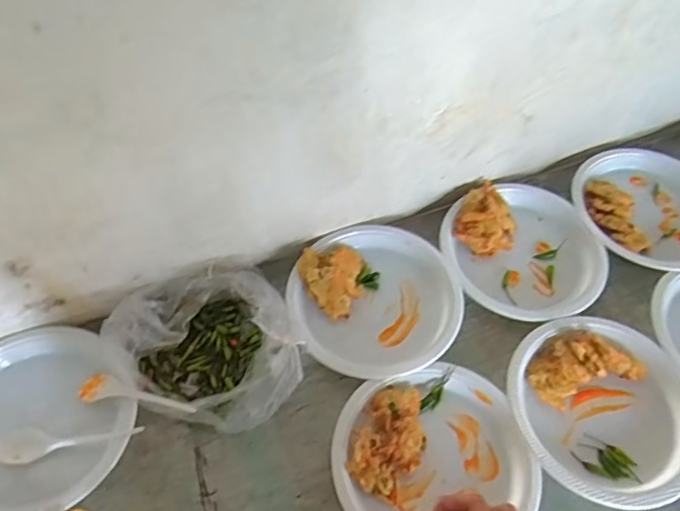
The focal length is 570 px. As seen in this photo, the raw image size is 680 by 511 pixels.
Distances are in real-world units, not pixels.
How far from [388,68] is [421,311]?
296mm

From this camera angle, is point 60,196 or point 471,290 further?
point 471,290

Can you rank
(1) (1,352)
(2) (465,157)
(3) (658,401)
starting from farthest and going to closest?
1. (2) (465,157)
2. (3) (658,401)
3. (1) (1,352)

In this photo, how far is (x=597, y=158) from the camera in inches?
33.61

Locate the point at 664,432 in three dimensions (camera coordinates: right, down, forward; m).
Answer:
(0.357, 0.195, 0.626)

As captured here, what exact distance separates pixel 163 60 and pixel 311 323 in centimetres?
35.0

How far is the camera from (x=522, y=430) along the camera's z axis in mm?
603

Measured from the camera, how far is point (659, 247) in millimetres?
788

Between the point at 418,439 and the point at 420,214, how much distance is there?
330 millimetres

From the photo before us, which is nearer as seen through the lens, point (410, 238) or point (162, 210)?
point (162, 210)

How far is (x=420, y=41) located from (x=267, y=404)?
15.36 inches

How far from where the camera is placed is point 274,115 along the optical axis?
0.532m

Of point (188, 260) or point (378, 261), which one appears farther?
point (378, 261)

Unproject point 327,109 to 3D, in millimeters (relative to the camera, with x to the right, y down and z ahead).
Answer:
(-13, -143, 557)

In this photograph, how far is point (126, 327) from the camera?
61.7 cm

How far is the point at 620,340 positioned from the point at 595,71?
0.334m

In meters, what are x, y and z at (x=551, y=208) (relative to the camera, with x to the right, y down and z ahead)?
(0.297, -0.066, 0.798)

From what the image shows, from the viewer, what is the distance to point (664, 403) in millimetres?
646

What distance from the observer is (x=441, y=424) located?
62.4 cm

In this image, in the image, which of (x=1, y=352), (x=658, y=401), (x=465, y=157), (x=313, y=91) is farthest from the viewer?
(x=465, y=157)

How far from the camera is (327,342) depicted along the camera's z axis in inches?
26.51

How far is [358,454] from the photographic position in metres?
0.575
